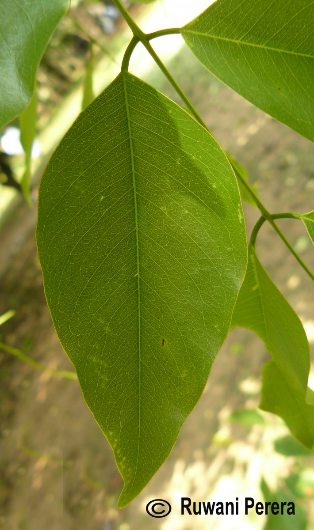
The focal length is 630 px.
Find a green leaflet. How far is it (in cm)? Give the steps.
Pixel: (141, 266)
Endpoints: (135, 78), (141, 488)
Size in the image = √((141 - 135)² + (488 - 78)²) = 410 px
True size ≈ 9.8 cm
Distance = focal length · true size / size in the image = 630 · 9.8 / 410 = 15.1 cm
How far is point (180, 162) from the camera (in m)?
0.149
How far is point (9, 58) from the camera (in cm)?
13.2
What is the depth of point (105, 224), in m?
0.150
